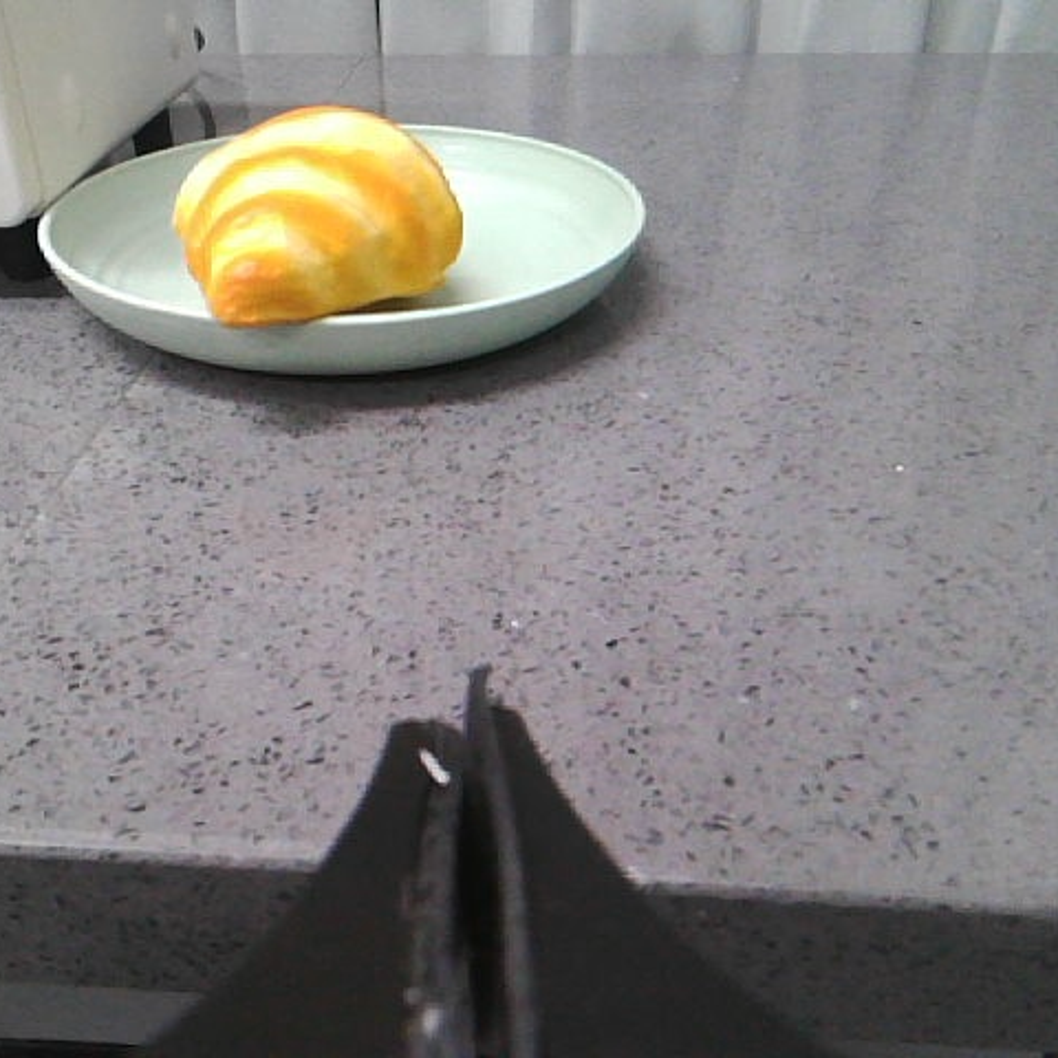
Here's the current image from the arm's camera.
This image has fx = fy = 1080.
* **gripper opening for the bread at (316, 214) (mm):** 77
* **the plate at (556, 219) distance from the bread at (316, 214) (mm):** 145
